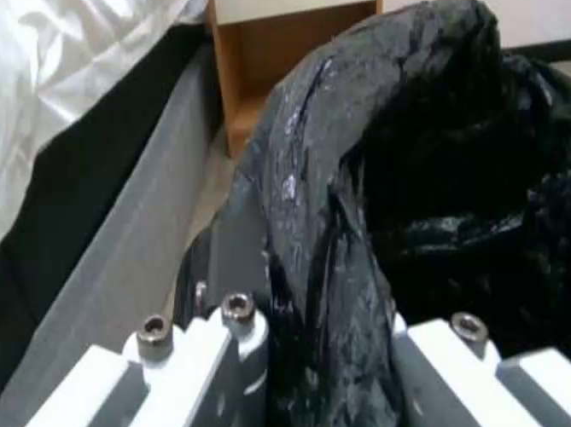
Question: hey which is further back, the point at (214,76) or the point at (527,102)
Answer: point at (214,76)

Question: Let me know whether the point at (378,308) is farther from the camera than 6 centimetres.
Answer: yes

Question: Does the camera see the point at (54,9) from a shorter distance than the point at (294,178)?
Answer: no

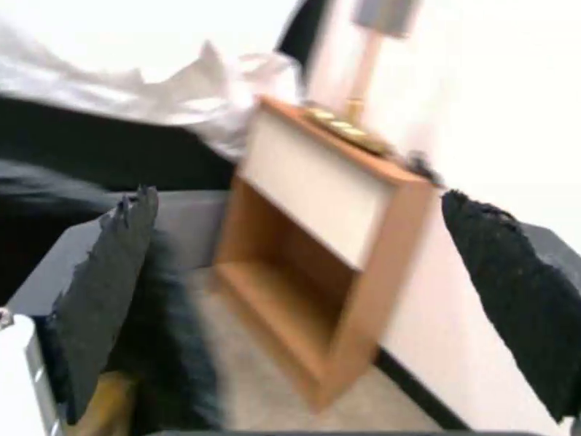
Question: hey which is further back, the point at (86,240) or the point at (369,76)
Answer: point at (369,76)

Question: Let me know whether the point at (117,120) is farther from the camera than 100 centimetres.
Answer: no

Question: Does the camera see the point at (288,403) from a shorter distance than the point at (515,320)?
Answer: no

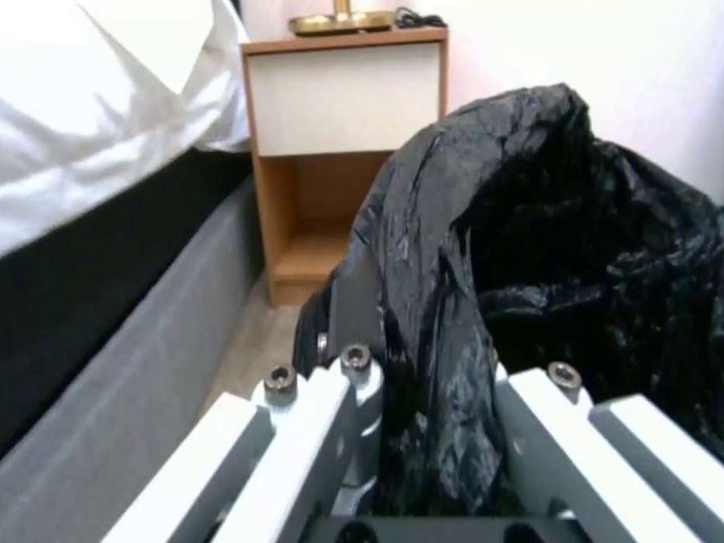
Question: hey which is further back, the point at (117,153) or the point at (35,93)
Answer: point at (117,153)

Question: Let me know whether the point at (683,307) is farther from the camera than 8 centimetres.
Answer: yes

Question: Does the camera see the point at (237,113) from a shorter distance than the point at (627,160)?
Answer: no

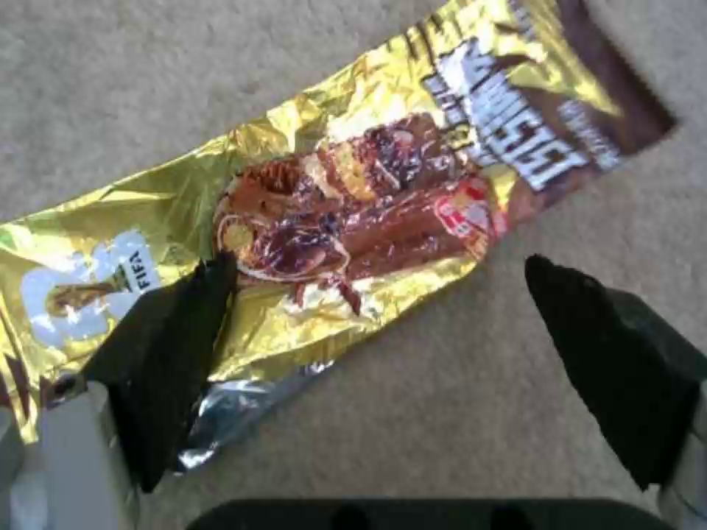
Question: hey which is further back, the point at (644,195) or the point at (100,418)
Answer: point at (644,195)

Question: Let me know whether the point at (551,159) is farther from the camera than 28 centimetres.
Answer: no

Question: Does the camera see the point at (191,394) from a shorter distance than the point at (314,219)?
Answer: yes

